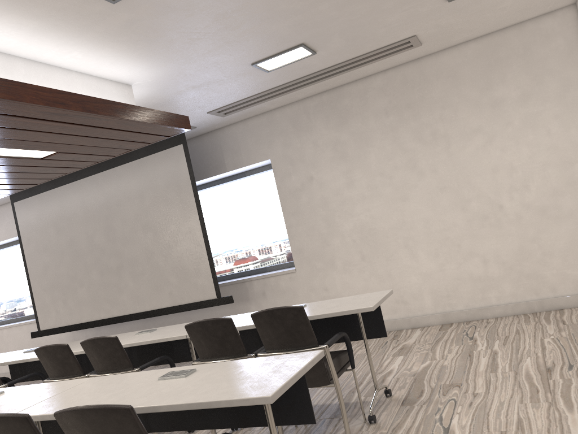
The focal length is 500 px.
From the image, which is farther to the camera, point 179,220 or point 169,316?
point 169,316

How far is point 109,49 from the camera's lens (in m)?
3.57

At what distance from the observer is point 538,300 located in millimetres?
5160

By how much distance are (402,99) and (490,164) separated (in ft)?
3.95

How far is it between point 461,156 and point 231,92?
2554 mm

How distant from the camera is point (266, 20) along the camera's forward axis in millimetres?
3679

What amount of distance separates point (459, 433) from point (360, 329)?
111 cm

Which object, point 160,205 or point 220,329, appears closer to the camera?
point 220,329

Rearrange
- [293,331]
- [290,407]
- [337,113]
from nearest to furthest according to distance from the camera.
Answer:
1. [290,407]
2. [293,331]
3. [337,113]

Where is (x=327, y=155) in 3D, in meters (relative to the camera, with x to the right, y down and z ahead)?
(0.47, -0.74, 6.03)

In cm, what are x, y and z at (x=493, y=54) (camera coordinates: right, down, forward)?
(213, -169, 522)

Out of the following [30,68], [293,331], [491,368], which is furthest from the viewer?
[491,368]

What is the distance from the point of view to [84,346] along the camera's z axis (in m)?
3.78

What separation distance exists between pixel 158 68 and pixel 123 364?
2.35m

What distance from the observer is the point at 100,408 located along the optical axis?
170 centimetres

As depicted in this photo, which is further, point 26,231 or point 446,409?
point 26,231

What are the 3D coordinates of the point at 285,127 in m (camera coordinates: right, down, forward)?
(-0.05, -1.12, 6.23)

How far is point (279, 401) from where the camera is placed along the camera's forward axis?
8.16 feet

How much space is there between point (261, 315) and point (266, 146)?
355cm

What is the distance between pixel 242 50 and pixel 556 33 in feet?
10.5

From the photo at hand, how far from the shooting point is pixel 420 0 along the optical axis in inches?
156

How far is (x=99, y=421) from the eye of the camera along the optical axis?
172 cm

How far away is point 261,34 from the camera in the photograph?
154 inches
